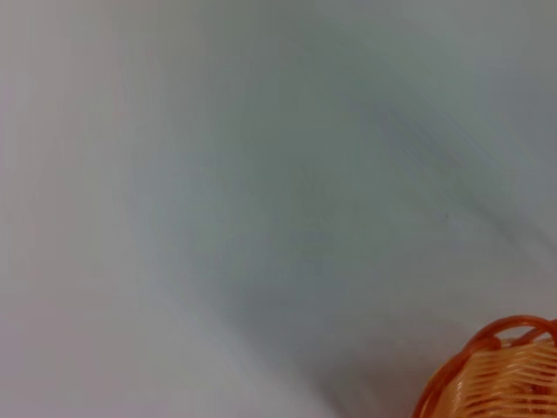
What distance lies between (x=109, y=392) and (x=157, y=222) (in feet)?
0.239

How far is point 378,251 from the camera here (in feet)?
0.819

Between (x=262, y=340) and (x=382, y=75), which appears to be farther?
(x=382, y=75)

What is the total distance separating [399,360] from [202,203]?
0.113 meters

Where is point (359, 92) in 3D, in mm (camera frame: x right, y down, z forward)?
(44, -61, 273)

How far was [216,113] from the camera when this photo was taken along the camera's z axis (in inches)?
10.12

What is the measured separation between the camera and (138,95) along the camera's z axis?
9.99 inches

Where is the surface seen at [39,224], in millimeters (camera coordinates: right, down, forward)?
(-100, 6, 230)

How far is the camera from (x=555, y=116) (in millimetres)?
287

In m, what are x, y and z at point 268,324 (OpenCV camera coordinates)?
(-0.002, 0.050, 0.233)

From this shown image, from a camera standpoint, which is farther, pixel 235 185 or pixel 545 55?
pixel 545 55

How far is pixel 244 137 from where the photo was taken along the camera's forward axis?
25.6 cm

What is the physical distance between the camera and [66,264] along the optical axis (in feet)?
0.745

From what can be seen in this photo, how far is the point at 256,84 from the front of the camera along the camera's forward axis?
0.265 metres

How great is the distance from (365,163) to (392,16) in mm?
88

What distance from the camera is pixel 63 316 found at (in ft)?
0.725

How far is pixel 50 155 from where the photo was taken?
0.785ft

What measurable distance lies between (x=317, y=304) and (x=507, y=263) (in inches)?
3.82

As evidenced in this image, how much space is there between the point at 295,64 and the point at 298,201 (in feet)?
0.242

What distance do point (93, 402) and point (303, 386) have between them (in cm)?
8.6

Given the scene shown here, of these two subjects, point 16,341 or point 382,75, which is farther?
point 382,75
